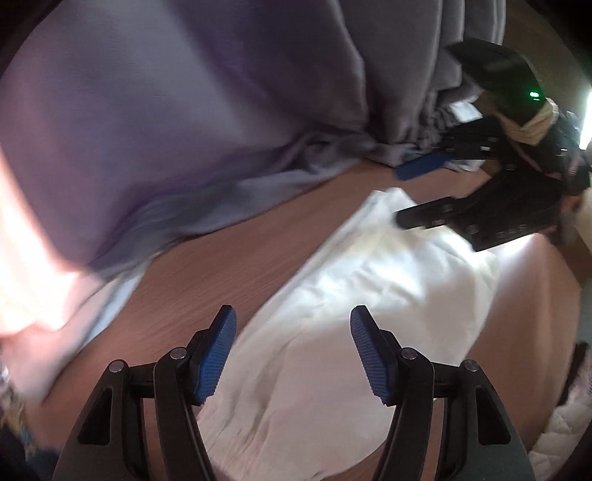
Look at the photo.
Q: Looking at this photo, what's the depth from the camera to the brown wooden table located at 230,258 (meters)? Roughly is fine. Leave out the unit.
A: 0.29
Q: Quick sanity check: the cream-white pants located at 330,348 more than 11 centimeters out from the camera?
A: Yes.
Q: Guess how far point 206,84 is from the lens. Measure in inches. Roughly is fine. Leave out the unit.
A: 6
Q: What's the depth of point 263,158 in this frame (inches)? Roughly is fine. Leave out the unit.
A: 12
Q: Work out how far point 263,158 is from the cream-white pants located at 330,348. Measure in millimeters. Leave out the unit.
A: 256
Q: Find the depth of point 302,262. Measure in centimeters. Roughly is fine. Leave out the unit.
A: 28
